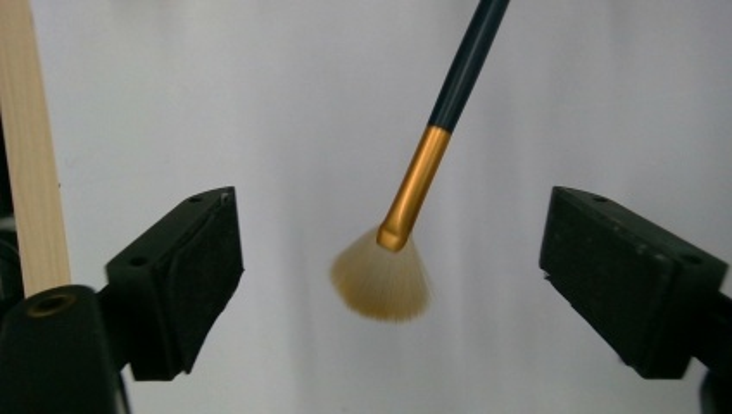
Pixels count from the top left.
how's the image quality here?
Slightly soft and grainy, but readable

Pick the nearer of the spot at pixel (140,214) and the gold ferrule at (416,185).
gold ferrule at (416,185)

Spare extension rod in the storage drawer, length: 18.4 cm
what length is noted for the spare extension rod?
18.4 cm

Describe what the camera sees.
A fan-shaped brush with pale bristles, a gold collar and a dark handle lies on a plain whitish surface. Two black gripper jaws come in from the left and right, with the brush between them in view. A strip of light wood runs along the left edge.

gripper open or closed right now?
Open

